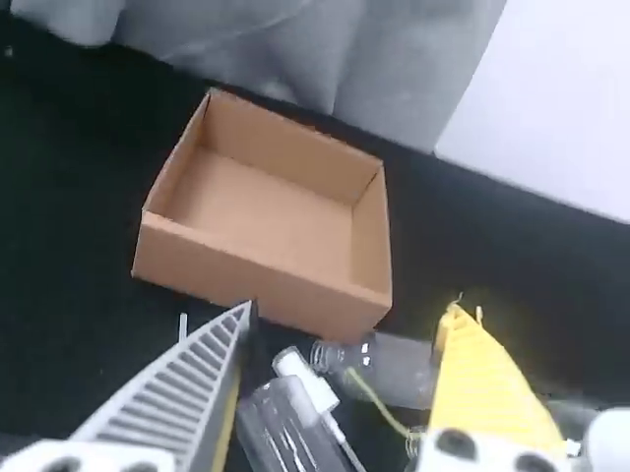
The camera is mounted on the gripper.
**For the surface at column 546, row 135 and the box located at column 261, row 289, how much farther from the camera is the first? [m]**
roughly 0.401 m

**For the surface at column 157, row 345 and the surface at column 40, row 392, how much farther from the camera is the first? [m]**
roughly 0.038 m

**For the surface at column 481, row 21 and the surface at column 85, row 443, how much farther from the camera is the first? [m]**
roughly 0.385 m

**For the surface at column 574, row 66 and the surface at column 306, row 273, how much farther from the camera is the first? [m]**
roughly 0.358 m

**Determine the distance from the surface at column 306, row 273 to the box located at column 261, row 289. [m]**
roughly 0.031 m

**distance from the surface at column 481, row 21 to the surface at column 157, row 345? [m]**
roughly 0.433 m

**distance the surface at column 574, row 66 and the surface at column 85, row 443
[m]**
roughly 0.741 m

